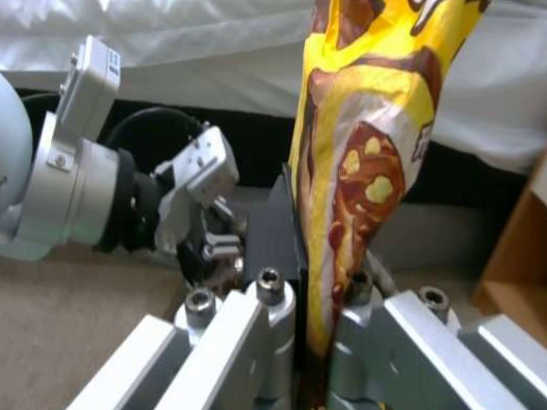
Which object, the surface at (x=66, y=254) or the surface at (x=230, y=124), has more distance to the camera? Reply in plain English. The surface at (x=66, y=254), it's more distant.
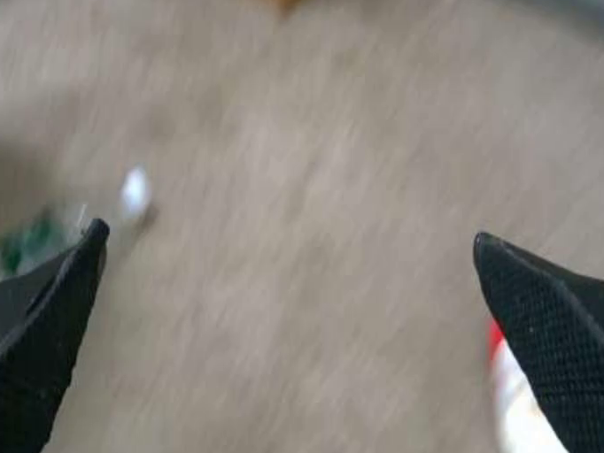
Which object, the surface at (x=365, y=445) or the surface at (x=305, y=203), has more distance to the camera? Reply in plain English. The surface at (x=305, y=203), it's more distant.
